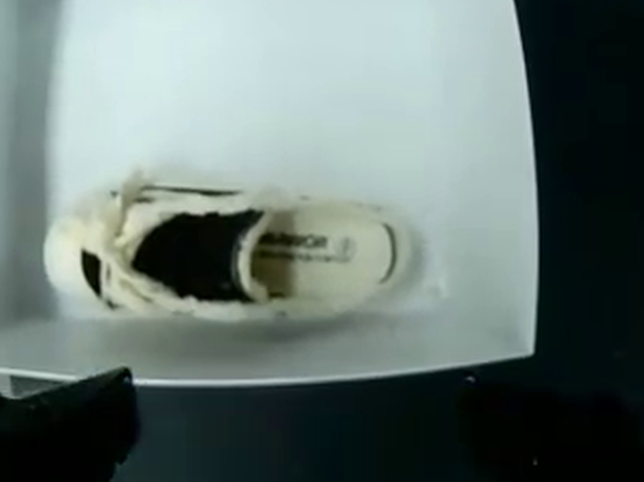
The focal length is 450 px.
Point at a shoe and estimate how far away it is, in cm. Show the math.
Pixel: (224, 256)
Edges: (219, 319), (231, 192)
Size in the image = sqrt((231 - 219)^2 + (319 - 192)^2) = 128 px
Actual size: about 7.3 cm
Depth = focal length * actual size / size in the image = 450 * 7.3 / 128 = 25.7 cm
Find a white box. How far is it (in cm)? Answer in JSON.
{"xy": [291, 22], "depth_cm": 33.9}
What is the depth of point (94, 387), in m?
0.081
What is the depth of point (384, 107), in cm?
34.1
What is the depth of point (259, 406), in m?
0.344
